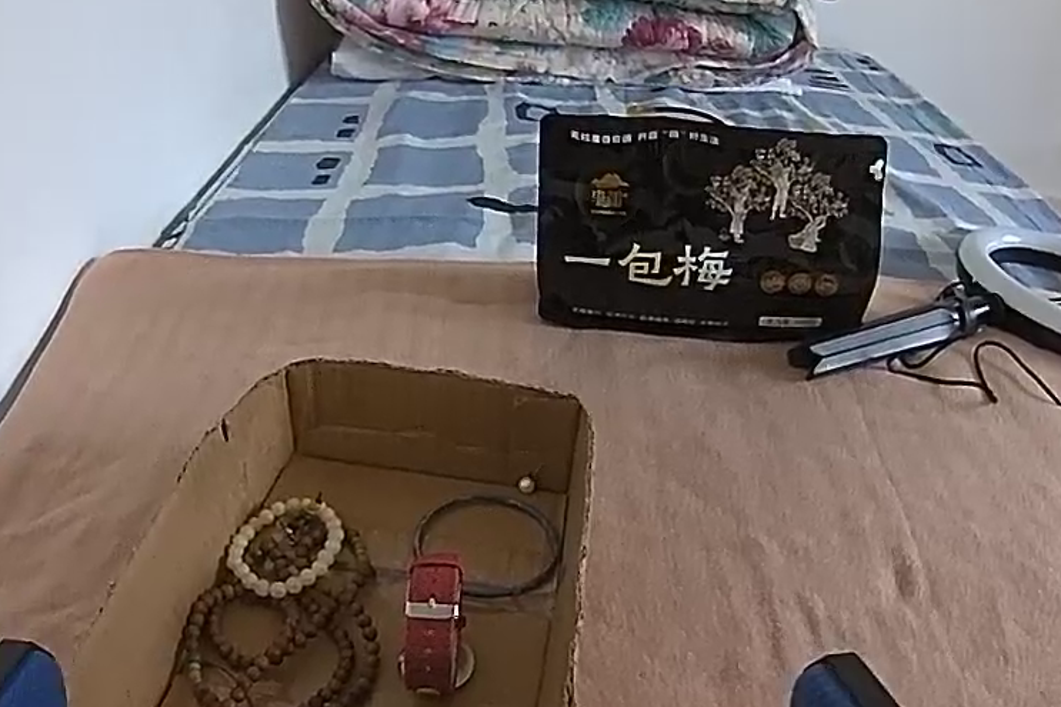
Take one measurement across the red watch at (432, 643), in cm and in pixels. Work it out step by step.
True size ≈ 5.5 cm
Endpoints: (430, 693), (437, 554)
Apparent size = √((437 − 430)² + (693 − 554)²) = 139 px
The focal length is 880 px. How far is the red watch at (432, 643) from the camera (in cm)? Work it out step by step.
Depth = focal length × true size / apparent size = 880 × 5.5 / 139 = 34.8 cm
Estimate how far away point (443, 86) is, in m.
1.164
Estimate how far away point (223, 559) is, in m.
0.412
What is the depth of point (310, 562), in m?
0.418
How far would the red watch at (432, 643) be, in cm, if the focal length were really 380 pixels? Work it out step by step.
Depth = focal length × true size / apparent size = 380 × 5.5 / 139 = 15.0 cm
